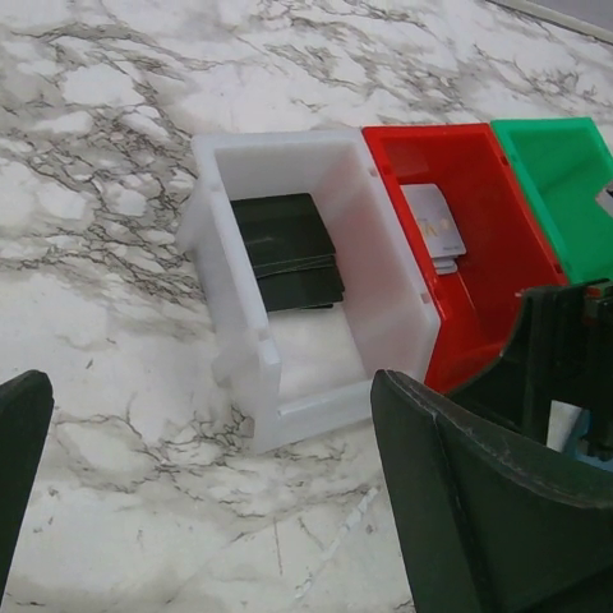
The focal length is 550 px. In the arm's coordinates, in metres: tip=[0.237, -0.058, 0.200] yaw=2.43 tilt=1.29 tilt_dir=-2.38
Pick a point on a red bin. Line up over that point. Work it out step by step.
Red bin: at (451, 156)
Where the gripper would land: (116, 472)
Gap right in the picture ≈ 0.228 m
Gap up in the picture ≈ 0.238 m
Picture right, in the arm's axes = (cos(yaw), sin(yaw)) = (cos(2.43), sin(2.43)) = (-0.757, 0.653)
Picture up, in the arm's axes = (-sin(yaw), cos(yaw)) = (-0.653, -0.757)
Move = gap right × picture right + gap up × picture up = 0.228 × (-0.757, 0.653) + 0.238 × (-0.653, -0.757) = (-0.328, -0.031) m
Goal = tip + move = (0.237, -0.058) + (-0.328, -0.031) = (-0.091, -0.089) m
Distance to move = √((-0.328)² + (-0.031)²) = 0.329 m
Lined up to begin with (within 0.02 m)? 0.329 ≥ 0.02, so no
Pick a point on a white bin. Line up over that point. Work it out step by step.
White bin: at (296, 363)
Where the gripper would land: (116, 472)
Gap right in the picture ≈ 0.114 m
Gap up in the picture ≈ 0.076 m
Picture right, in the arm's axes = (cos(yaw), sin(yaw)) = (cos(2.43), sin(2.43)) = (-0.757, 0.653)
Picture up, in the arm's axes = (-sin(yaw), cos(yaw)) = (-0.653, -0.757)
Move = gap right × picture right + gap up × picture up = 0.114 × (-0.757, 0.653) + 0.076 × (-0.653, -0.757) = (-0.136, 0.017) m
Goal = tip + move = (0.237, -0.058) + (-0.136, 0.017) = (0.101, -0.041) m
Distance to move = √((-0.136)² + 0.017²) = 0.137 m
Lined up to begin with (within 0.02 m)? 0.137 ≥ 0.02, so no
